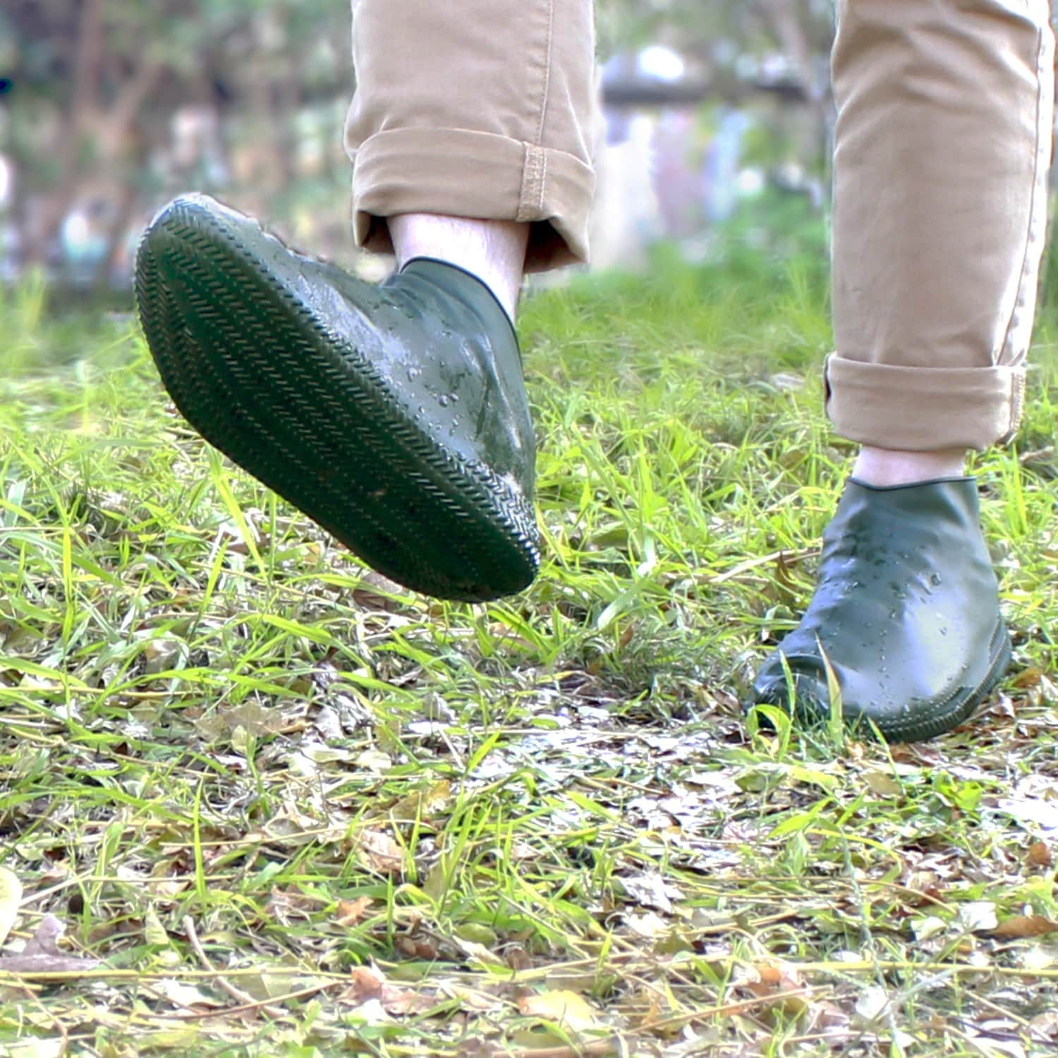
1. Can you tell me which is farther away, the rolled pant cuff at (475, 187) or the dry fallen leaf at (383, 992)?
the rolled pant cuff
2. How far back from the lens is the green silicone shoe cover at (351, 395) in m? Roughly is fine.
1.3 meters
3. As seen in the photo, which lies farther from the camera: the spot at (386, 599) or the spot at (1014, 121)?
the spot at (386, 599)
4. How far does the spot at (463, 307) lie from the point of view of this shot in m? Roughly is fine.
1.4 meters
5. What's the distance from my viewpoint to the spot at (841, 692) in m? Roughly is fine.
1.5 meters
